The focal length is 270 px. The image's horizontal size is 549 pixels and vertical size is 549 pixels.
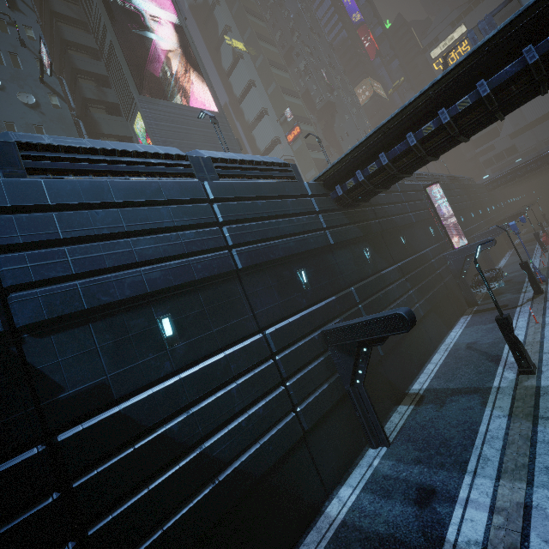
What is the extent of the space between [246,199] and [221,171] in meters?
1.63

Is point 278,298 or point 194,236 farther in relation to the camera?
point 278,298

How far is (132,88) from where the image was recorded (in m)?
23.0

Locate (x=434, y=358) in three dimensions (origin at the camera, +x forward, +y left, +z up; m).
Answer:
(16.41, -9.56, -5.00)

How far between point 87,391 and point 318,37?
82.1 metres

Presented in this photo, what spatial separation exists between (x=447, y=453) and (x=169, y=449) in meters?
8.72

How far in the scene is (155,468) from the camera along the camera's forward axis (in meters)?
6.40

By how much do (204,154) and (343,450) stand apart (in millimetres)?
12875

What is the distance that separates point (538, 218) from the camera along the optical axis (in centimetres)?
7556

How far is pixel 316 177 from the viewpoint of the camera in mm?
14852

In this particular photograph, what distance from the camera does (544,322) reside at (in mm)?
15227

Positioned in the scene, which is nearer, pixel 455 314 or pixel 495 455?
pixel 495 455

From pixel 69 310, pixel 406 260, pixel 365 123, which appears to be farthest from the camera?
pixel 365 123

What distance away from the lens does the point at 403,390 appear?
1382 centimetres

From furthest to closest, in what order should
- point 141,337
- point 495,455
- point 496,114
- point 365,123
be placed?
point 365,123 > point 496,114 > point 495,455 > point 141,337

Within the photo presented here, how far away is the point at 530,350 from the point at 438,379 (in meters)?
4.26

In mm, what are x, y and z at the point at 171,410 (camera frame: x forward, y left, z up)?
(6996, 2634, -3465)

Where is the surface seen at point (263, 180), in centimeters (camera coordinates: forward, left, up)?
(1291, 50, 442)

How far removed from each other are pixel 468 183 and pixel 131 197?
5141 centimetres

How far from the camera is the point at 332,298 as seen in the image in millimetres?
12555

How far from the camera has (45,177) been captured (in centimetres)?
739

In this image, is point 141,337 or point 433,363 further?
point 433,363

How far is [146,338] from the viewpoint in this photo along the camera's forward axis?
7.39 metres
